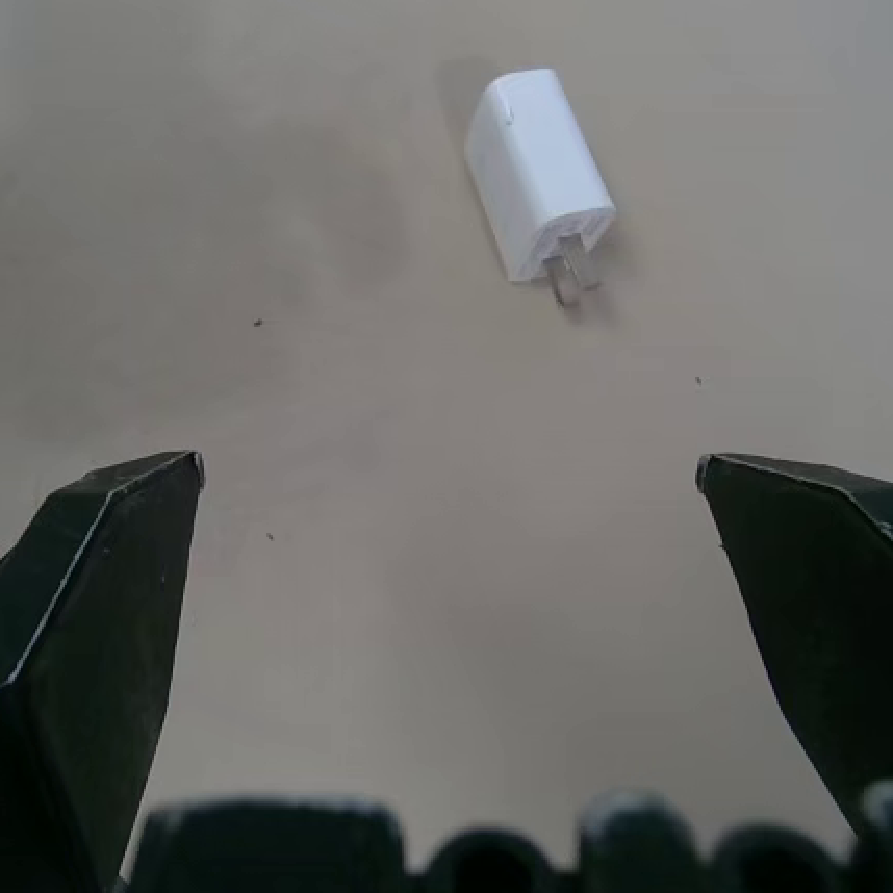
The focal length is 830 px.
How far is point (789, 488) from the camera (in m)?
0.082
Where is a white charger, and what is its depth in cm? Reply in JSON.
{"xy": [548, 205], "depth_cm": 21.8}
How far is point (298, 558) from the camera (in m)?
0.202
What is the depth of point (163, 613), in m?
0.087
